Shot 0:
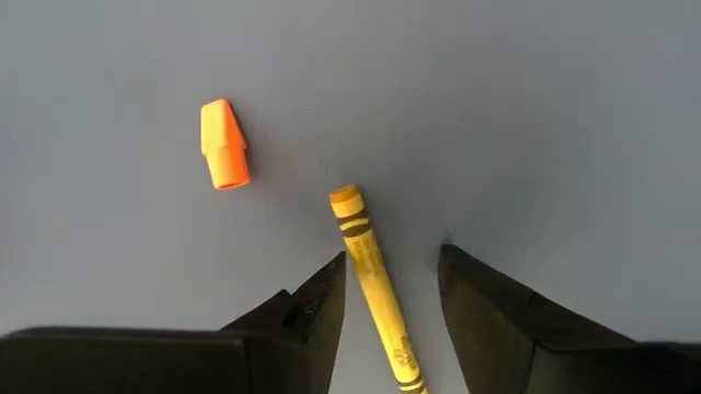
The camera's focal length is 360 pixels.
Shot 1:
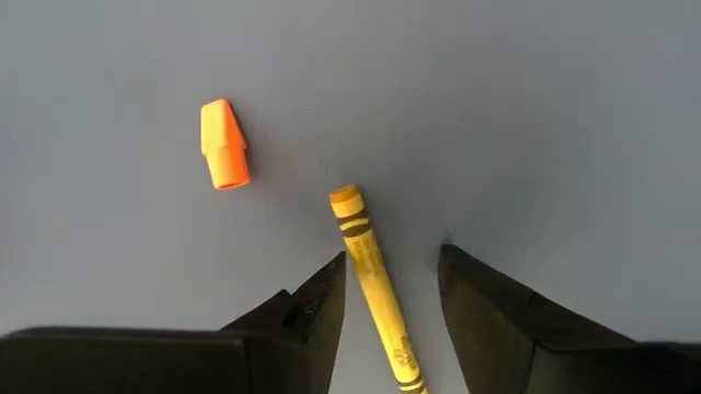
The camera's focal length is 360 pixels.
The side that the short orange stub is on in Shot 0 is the left.
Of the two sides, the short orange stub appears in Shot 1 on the left.
